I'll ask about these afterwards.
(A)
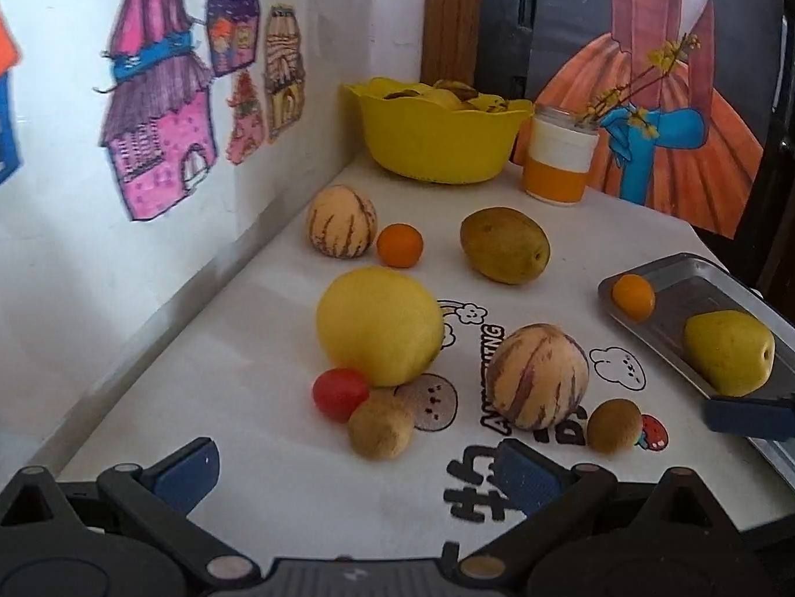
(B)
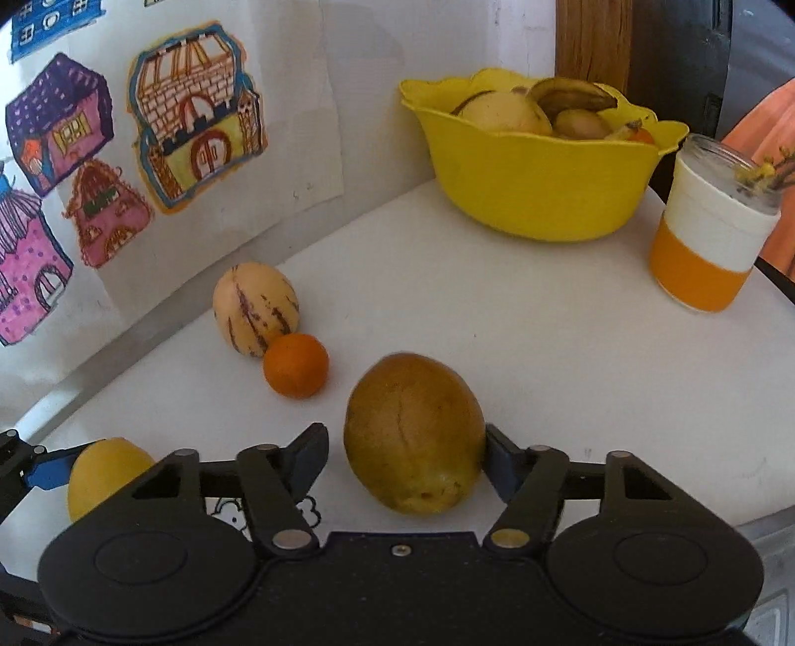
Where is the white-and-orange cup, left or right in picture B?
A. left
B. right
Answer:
B
